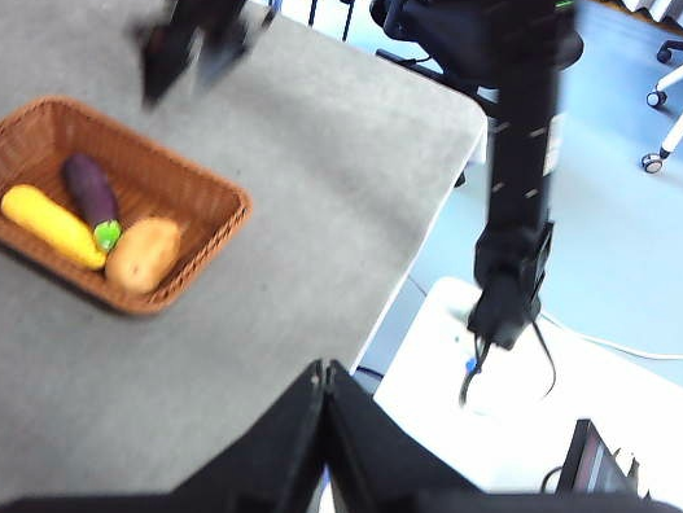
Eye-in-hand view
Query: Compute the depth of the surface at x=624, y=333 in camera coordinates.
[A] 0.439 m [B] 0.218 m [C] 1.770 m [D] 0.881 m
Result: C
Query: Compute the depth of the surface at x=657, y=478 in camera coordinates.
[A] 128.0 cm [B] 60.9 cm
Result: B
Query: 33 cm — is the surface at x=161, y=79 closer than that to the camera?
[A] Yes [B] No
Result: B
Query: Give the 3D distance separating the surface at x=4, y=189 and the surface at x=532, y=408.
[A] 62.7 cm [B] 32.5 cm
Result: A
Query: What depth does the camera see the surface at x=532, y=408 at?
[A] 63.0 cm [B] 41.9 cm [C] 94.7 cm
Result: A
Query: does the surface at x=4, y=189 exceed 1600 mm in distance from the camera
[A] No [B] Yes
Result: A
